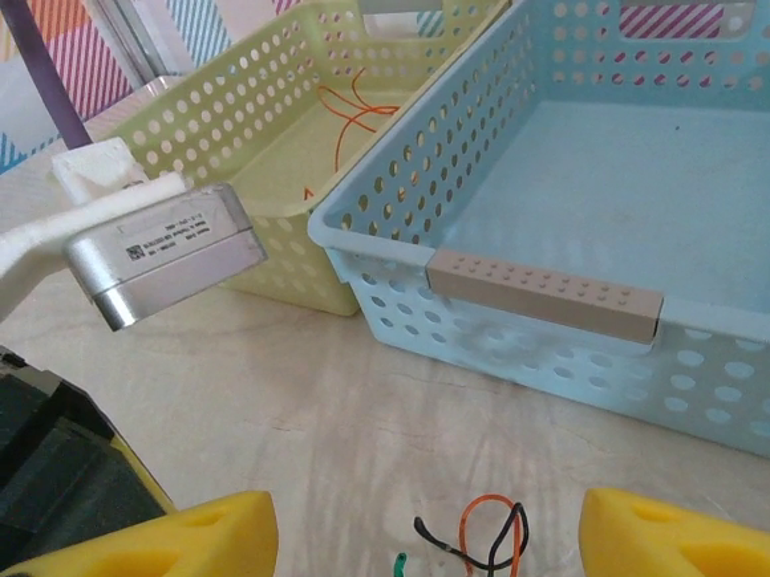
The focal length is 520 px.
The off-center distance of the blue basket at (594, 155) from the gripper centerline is 117mm to the right.
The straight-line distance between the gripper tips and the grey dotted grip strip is 96mm.
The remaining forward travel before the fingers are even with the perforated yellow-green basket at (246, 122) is 400mm.
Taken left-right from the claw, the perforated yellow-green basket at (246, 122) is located 150mm to the left.
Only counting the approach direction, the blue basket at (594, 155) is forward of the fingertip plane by 302mm.
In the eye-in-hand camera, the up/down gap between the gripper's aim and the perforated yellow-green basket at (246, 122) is 29mm up.
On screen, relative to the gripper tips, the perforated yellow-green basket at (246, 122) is higher.
